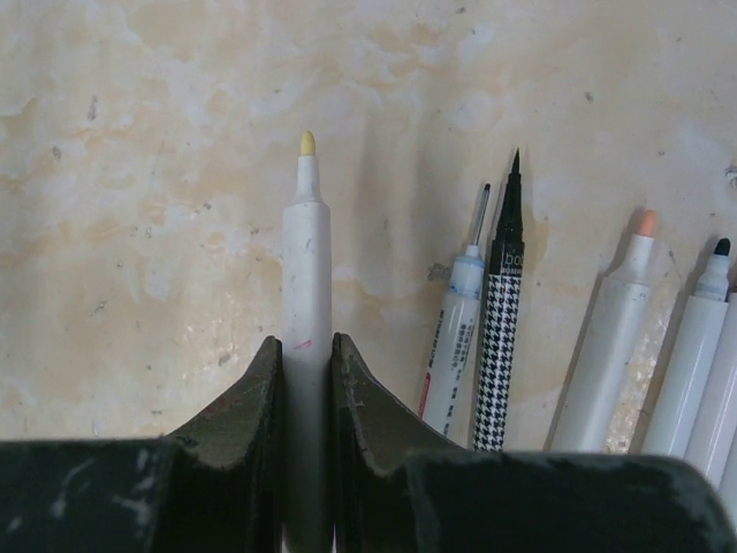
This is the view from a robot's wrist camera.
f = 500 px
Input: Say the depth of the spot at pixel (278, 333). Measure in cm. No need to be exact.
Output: Depth: 18 cm.
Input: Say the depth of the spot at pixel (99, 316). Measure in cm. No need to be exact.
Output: Depth: 20 cm.
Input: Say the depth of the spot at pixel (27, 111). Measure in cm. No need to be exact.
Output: Depth: 20 cm.
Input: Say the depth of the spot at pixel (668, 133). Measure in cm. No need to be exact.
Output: Depth: 15 cm.
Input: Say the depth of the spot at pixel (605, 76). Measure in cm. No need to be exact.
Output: Depth: 15 cm.
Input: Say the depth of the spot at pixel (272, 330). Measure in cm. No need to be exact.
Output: Depth: 18 cm.
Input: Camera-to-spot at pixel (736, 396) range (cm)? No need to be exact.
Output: I'd say 14 cm.
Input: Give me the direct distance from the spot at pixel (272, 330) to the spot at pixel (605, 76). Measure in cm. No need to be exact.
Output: My estimate is 13 cm.
